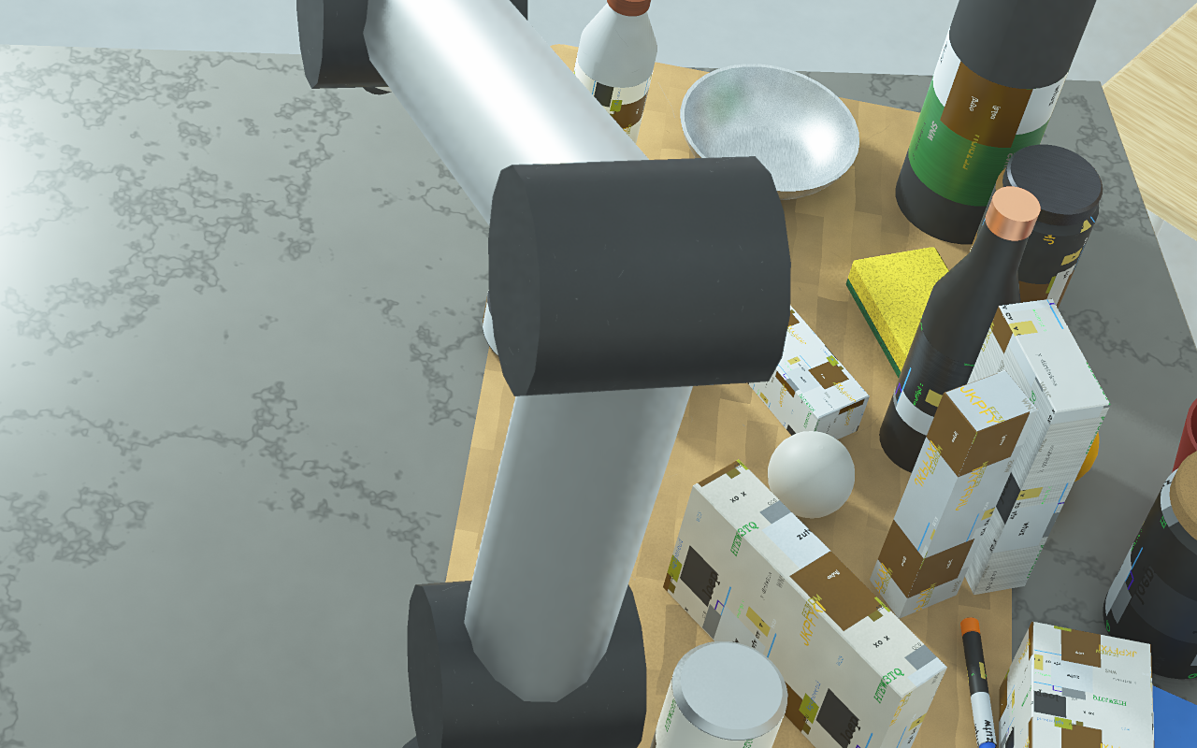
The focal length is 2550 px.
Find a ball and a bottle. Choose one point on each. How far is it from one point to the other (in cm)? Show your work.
Ball: pixel (811, 474), depth ≈ 163.1 cm
Bottle: pixel (958, 323), depth ≈ 160.8 cm
Offset across the image ≈ 13.2 cm
Depth offset = 163.1 - 160.8 = 2.3 cm
Distance = √(offset across the image² + depth offset²) = √(13.2² + 2.3²) = 13.4 cm
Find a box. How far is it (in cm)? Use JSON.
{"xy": [800, 615], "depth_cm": 150.5}
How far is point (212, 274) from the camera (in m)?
1.734
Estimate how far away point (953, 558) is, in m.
1.604
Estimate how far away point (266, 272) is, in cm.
174.3
